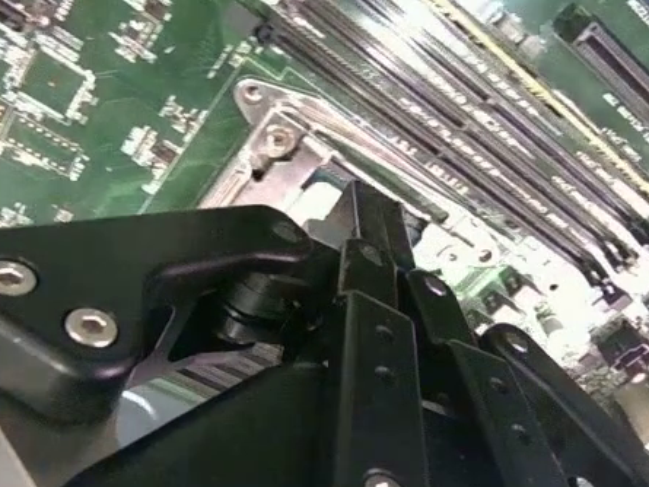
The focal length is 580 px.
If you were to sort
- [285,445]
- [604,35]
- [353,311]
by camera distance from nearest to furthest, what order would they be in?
[285,445], [353,311], [604,35]

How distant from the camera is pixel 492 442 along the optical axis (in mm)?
80

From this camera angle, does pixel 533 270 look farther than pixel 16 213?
Yes

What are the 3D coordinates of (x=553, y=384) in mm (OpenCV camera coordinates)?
(44, 27, 109)

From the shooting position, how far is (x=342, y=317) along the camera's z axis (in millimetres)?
94

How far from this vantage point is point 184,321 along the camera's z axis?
0.327 ft

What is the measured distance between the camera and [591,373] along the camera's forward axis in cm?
23.7

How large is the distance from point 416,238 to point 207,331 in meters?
0.10

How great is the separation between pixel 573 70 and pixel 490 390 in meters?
0.11

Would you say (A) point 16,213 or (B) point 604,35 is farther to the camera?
(A) point 16,213

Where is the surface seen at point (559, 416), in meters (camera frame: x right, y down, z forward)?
(0.042, 0.031, 0.103)

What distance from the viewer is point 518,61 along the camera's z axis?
0.16m

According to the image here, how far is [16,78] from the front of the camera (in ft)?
0.52

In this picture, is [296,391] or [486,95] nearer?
[296,391]

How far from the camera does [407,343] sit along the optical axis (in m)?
0.09

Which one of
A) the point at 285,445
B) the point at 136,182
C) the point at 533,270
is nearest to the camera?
the point at 285,445

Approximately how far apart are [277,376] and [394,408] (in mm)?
17

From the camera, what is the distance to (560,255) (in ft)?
0.65

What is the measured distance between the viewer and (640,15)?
15.7 centimetres

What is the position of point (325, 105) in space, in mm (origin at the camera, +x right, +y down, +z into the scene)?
(0, -39, 166)

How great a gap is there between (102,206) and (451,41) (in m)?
0.12

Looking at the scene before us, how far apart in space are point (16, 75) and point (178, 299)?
4.12 inches

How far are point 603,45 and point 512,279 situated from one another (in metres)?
0.08
